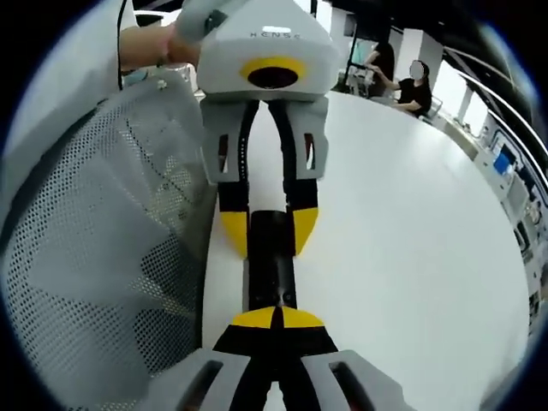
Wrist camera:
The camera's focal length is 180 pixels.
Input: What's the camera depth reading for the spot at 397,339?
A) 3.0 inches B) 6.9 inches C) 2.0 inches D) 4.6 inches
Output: D) 4.6 inches
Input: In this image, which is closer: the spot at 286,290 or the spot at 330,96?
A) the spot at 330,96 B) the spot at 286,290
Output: B) the spot at 286,290
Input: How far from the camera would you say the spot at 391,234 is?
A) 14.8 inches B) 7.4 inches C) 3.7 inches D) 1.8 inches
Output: B) 7.4 inches
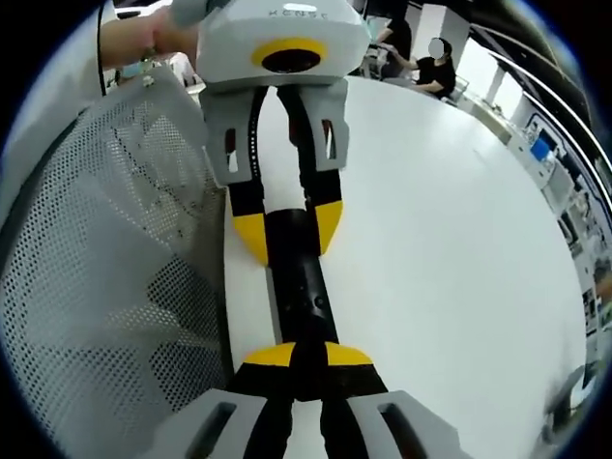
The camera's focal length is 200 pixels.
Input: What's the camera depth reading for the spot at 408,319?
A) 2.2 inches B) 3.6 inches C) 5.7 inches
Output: C) 5.7 inches
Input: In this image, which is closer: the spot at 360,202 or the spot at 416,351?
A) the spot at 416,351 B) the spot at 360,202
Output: A) the spot at 416,351
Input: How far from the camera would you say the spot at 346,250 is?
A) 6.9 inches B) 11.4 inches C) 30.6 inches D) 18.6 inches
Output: A) 6.9 inches
